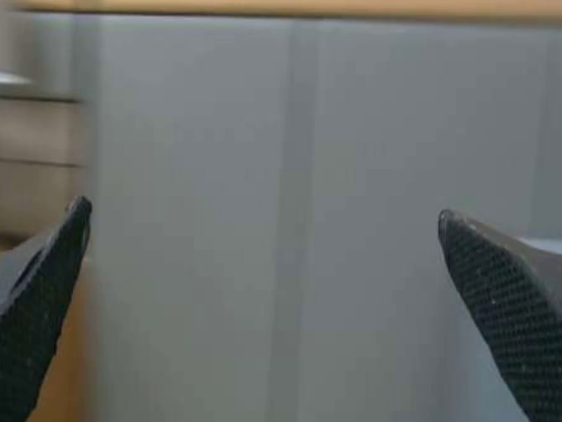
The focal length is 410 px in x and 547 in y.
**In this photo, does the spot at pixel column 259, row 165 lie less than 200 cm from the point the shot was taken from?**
Yes

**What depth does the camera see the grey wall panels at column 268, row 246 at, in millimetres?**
995 mm

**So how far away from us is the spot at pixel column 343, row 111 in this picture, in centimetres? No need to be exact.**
97 cm

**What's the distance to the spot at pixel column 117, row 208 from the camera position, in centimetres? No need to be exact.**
101 cm

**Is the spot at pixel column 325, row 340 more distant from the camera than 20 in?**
Yes

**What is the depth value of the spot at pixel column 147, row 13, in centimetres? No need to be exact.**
100 cm

